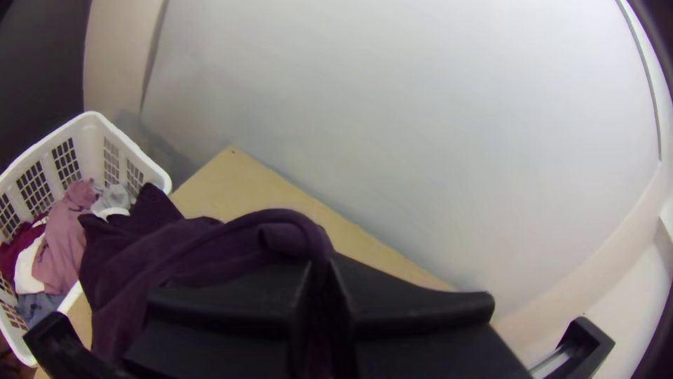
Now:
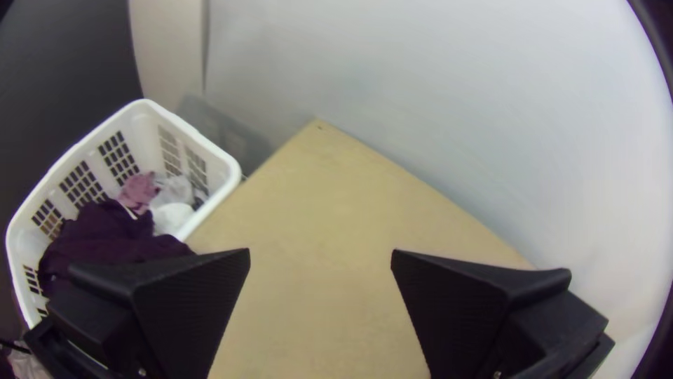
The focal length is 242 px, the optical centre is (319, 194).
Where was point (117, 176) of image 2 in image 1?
[63, 180]
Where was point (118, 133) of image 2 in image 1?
[69, 139]
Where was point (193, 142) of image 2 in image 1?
[134, 155]
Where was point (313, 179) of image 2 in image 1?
[225, 192]
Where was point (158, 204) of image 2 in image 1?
[99, 208]
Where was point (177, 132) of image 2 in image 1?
[120, 144]
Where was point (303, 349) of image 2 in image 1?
hidden
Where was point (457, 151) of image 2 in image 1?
[340, 173]
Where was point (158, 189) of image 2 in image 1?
[97, 195]
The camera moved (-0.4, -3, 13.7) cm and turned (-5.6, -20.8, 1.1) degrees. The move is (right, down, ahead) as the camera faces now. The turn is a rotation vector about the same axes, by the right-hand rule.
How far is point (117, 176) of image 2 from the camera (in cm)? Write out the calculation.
Same point in image 1: (63, 180)
Lens distortion: too large to triangulate
Depth: about 48.9 cm
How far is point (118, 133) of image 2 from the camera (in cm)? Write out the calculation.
Same point in image 1: (69, 139)
Lens distortion: too large to triangulate
Depth: about 43.7 cm
